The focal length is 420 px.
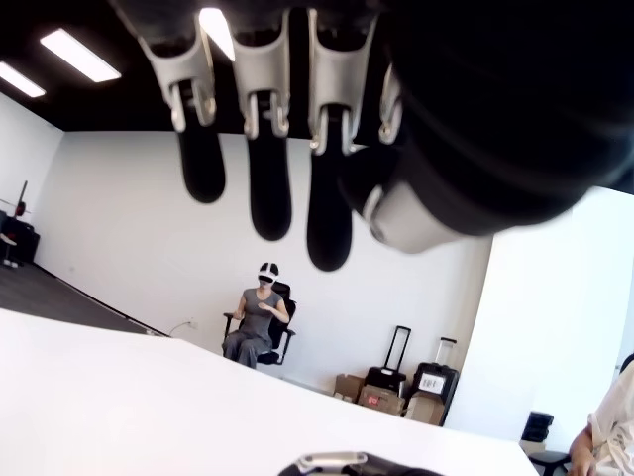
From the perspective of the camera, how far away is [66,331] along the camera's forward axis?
1.919 feet

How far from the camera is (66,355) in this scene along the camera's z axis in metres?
0.474

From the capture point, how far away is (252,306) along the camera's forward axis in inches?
161.88

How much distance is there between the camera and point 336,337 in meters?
4.615

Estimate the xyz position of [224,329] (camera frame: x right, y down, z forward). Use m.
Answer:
(-1.078, 1.068, 4.778)

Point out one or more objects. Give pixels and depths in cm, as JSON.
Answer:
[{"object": "seated person", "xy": [256, 317], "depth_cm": 408.7}]

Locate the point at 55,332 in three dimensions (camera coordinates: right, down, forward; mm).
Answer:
(-420, 150, 548)

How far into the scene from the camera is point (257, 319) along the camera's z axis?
13.367 ft

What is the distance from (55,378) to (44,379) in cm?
2.4

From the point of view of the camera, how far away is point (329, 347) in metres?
4.600

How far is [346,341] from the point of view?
15.035ft

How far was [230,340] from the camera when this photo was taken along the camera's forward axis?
3.912 metres
